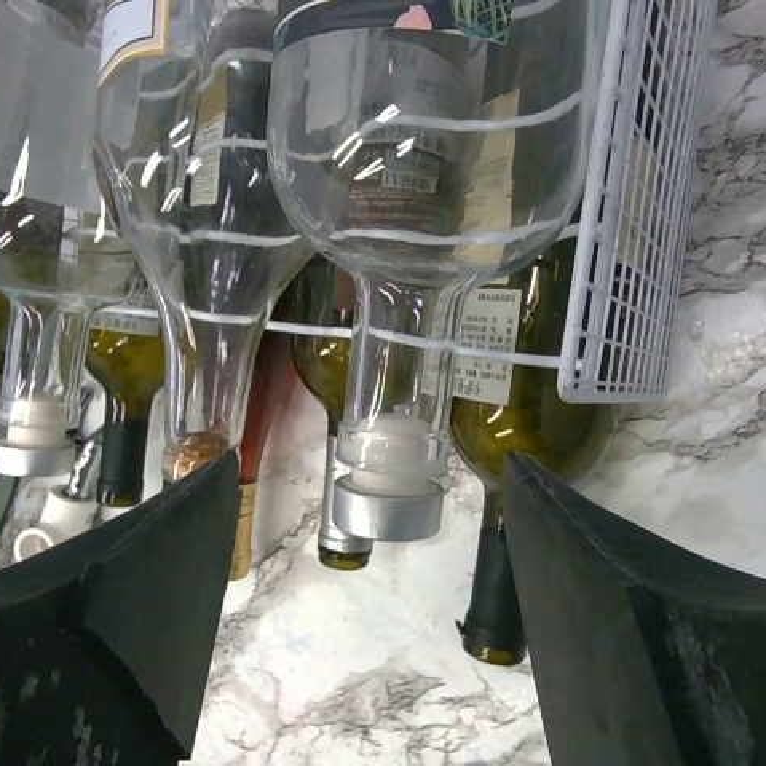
Operator: From the tips of the fingers, how far is it to the white label at (x=134, y=32)? No need to be exact. Write numbers in words.
Robot: six inches
Operator: How far do I shift left or right to line up with the wine bottle at (x=326, y=294)? No need to be exact. Write numbers in words.
Robot: left: one inch
Operator: How far must the end effector move forward until its tips are level with the wine bottle at (x=326, y=294)? No need to be exact. Write numbers in words.
Robot: five inches
